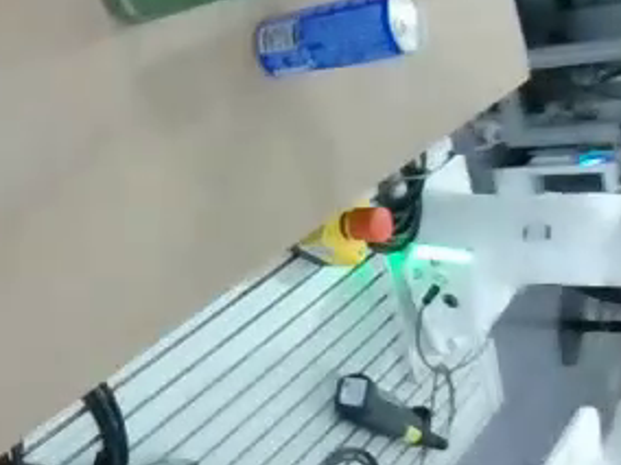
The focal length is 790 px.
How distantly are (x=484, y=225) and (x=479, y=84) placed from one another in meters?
0.232

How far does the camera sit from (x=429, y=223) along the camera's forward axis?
1022 millimetres

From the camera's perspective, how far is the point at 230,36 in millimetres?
652

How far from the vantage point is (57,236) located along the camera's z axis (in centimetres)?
50.0

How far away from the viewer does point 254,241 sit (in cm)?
67.5

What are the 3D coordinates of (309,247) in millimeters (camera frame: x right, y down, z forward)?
(0, 16, 878)

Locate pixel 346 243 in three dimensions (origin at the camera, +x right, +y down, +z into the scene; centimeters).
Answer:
(4.0, 1.1, 87.0)

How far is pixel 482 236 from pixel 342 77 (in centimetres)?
29.9

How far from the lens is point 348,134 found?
80.9 centimetres

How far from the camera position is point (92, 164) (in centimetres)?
52.5

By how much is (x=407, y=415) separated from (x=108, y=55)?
655 mm

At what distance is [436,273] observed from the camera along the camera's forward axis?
3.246 ft

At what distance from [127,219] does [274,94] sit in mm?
211

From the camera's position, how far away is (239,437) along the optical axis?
843 mm

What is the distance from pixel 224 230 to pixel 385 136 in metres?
0.297

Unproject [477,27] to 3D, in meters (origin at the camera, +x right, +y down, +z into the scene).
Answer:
(0.245, -0.293, 1.099)

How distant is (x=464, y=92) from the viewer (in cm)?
105.9
